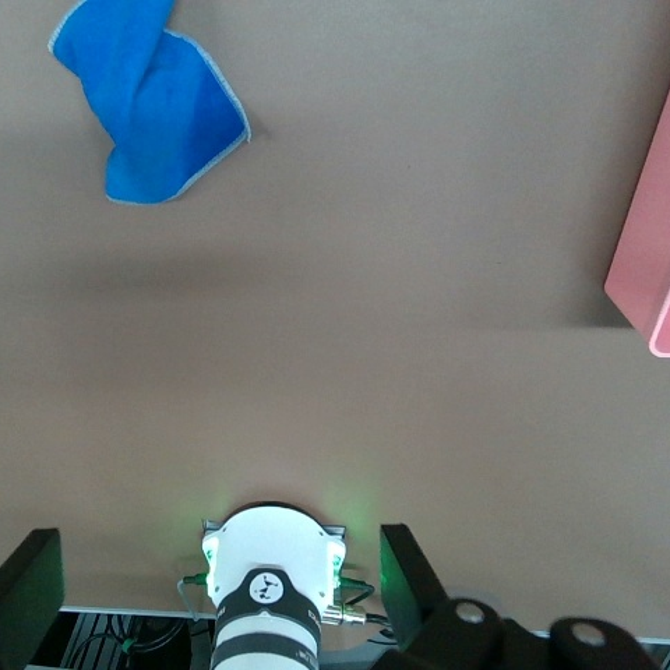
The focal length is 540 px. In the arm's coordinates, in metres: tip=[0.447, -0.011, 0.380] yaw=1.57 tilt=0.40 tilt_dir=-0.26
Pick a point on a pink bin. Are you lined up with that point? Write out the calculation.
Pink bin: at (653, 282)
Going straight down, the gripper lands at: (286, 202)
Gap right in the image ~ 0.300 m
Gap up in the image ~ -0.038 m
Image right, in the arm's axes = (cos(yaw), sin(yaw)) = (cos(1.57), sin(1.57)) = (0.001, 1.000)
Image up, in the arm's axes = (-sin(yaw), cos(yaw)) = (-1.000, 0.001)
Move = gap right * image right + gap up * image up = 0.300 * (0.001, 1.000) + (-0.038) * (-1.000, 0.001) = (0.038, 0.300) m
Goal = tip + move = (0.447, -0.011) + (0.038, 0.300) = (0.485, 0.289) m
Length of the move = sqrt(0.038**2 + 0.300**2) = 0.302 m
Lined up (within 0.02 m)? 0.302 >= 0.02, so no
